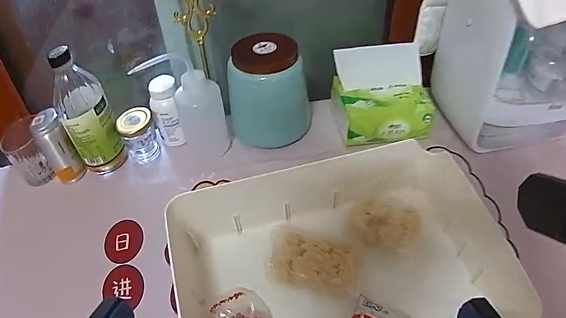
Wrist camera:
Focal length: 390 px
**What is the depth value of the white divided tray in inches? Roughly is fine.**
Roughly 16 in.

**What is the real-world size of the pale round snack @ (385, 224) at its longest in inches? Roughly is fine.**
Roughly 3 in.

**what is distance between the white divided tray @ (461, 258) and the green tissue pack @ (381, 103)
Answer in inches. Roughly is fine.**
Roughly 9 in.

